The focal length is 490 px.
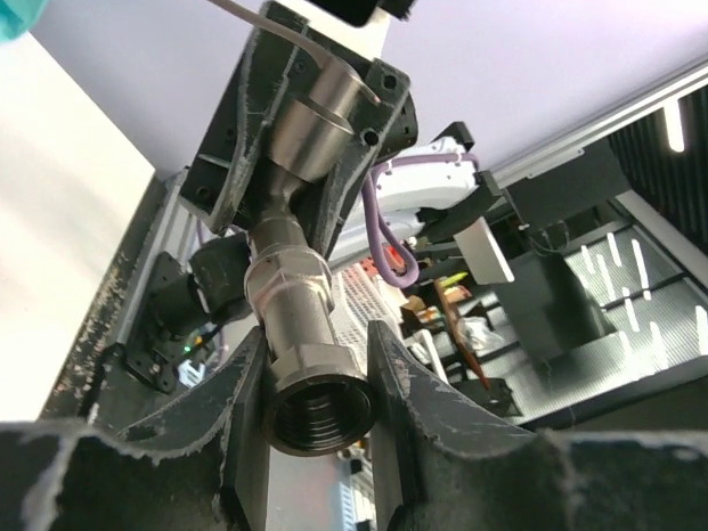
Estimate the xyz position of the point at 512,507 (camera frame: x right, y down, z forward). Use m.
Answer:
(0.013, 0.020, 0.042)

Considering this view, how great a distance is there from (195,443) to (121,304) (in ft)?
1.76

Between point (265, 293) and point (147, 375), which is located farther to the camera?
point (147, 375)

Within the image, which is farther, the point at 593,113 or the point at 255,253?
the point at 593,113

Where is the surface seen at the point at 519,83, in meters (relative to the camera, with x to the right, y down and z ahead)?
(0.258, -0.285, 0.784)

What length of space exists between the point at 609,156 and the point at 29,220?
977 millimetres

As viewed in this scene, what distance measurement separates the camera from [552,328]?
4323mm

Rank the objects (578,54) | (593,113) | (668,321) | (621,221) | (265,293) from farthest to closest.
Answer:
(621,221), (668,321), (593,113), (578,54), (265,293)

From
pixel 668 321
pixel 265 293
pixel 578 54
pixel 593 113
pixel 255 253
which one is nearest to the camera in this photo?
pixel 265 293

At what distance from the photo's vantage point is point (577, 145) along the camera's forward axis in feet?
2.79

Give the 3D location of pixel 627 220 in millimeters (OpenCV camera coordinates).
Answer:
(2371, -391, 4387)

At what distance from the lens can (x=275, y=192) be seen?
0.18m

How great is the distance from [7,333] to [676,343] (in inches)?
180.47

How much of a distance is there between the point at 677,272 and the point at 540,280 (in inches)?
40.69

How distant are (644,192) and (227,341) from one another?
15.367 feet

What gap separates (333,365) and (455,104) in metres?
0.76

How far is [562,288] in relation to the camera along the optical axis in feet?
14.45

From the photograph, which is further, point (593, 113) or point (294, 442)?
point (593, 113)

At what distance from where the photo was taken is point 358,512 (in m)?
0.81

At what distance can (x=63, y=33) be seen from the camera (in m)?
0.65

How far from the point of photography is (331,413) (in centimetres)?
11.4

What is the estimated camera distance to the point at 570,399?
4180mm

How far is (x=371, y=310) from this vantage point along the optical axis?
1.23 metres
